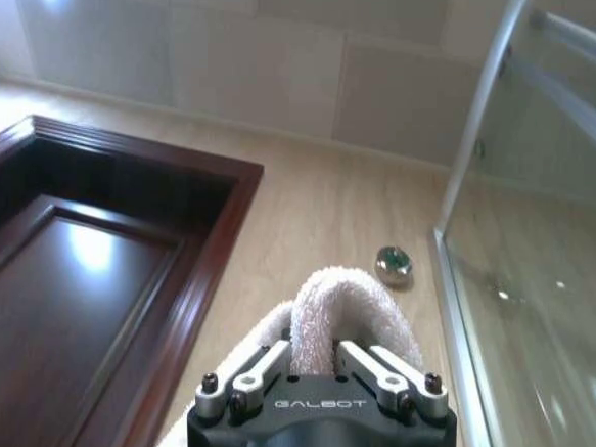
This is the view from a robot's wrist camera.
1. Give the depth of the point at (386, 84) relative to the camera. Measure in millimeters. Number only.
1087
2. Give the depth of the point at (224, 184) relative to the camera. Measure in millimeters. Number only.
1024
3. Give the depth of the point at (37, 12) relative to the camera. Measure in millimeters. Number only.
1226
4. Give the depth of the point at (342, 40) relative to the camera. Measure in millimeters. Number only.
1060
5. Give the depth of the point at (111, 202) relative to the camera. Measure in millimeters. Number only.
1091
